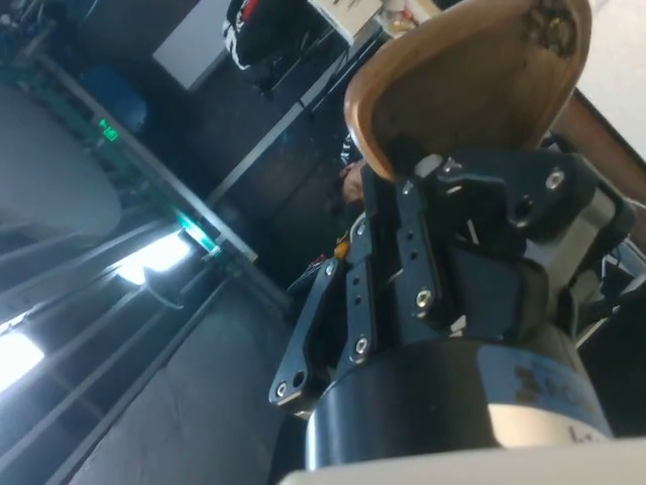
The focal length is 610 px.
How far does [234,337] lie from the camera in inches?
144.06

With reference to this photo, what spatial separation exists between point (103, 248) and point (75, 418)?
43.61 inches

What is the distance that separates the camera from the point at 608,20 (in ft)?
1.671

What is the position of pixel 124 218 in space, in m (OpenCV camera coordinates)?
(-1.216, -0.212, 3.740)

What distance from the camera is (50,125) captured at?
3439 millimetres

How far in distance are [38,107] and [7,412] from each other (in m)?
1.938

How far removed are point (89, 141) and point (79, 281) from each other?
3.867 ft

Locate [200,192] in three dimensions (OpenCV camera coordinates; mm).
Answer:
(-859, -422, 4234)

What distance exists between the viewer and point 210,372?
3212 mm

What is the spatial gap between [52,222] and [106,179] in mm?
695

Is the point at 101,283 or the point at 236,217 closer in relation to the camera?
the point at 101,283

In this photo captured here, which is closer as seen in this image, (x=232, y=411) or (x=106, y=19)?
(x=232, y=411)

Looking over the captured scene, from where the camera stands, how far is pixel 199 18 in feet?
12.595

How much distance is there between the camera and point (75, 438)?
2343mm

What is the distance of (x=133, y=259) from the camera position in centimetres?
339.3

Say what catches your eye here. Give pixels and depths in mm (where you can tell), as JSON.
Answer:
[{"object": "bright light strip", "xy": [151, 258], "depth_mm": 3555}, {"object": "brown cup", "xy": [474, 86]}]

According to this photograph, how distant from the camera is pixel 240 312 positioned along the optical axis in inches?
155.00

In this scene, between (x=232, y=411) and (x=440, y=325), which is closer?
(x=440, y=325)
